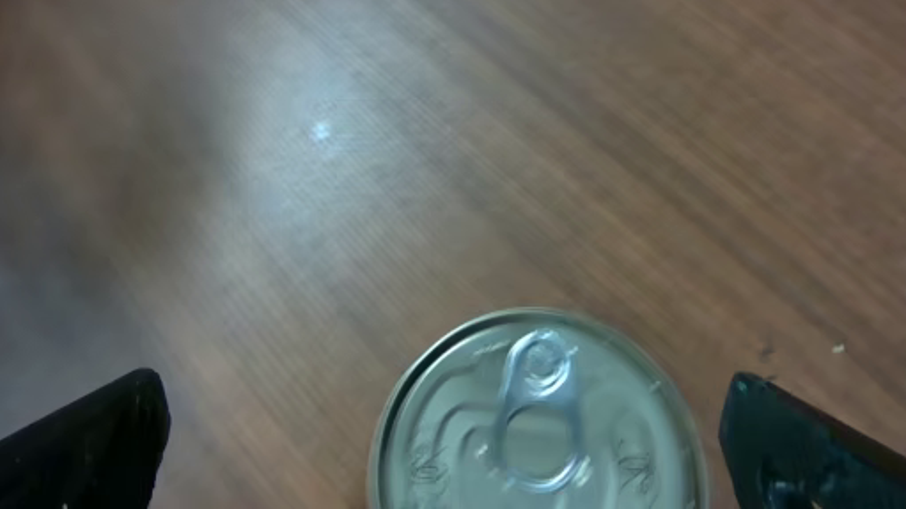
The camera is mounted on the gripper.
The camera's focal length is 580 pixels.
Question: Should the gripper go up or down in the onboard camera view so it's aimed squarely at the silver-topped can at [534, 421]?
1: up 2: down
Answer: 2

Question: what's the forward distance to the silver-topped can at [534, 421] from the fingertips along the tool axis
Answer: 2.8 cm.

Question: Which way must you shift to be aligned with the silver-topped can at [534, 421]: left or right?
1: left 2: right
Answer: 2

